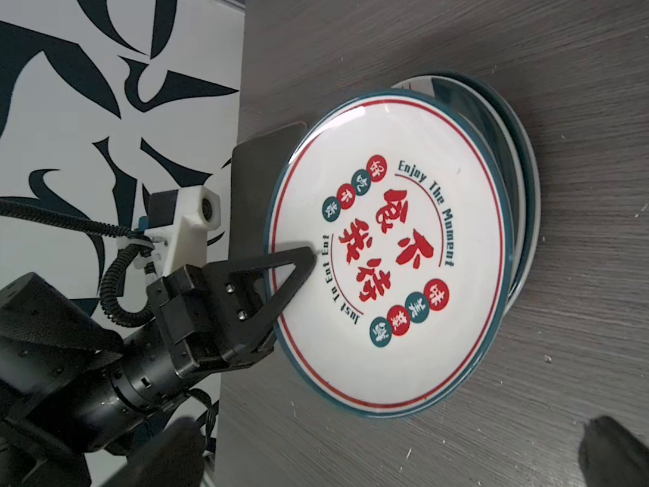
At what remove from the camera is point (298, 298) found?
32.3cm

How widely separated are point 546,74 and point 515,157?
0.223 feet

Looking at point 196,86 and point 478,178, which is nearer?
point 478,178

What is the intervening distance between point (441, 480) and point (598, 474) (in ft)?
0.853

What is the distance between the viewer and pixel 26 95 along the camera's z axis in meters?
0.579

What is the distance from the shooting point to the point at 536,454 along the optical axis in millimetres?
247

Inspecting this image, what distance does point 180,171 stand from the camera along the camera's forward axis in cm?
69.0

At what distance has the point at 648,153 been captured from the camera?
0.191m

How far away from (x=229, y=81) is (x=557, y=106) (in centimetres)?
60.2

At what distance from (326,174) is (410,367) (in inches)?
5.74

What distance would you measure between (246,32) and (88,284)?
0.420 metres

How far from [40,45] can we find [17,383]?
467mm

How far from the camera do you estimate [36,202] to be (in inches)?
23.51

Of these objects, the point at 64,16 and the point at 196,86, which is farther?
the point at 196,86

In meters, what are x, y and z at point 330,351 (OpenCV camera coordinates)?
(0.007, 0.072, 0.299)

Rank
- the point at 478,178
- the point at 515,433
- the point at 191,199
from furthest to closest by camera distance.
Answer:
the point at 191,199 → the point at 515,433 → the point at 478,178

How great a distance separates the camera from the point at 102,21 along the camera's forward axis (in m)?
0.612

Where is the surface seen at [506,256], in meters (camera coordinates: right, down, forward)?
(0.097, 0.007, 0.200)

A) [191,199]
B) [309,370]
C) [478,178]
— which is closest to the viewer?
[478,178]

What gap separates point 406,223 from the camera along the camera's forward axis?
0.869ft

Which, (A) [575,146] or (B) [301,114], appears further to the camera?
(B) [301,114]

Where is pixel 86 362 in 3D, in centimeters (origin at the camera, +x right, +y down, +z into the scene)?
(-15.6, 7.3, 31.3)

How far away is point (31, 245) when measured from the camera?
598mm
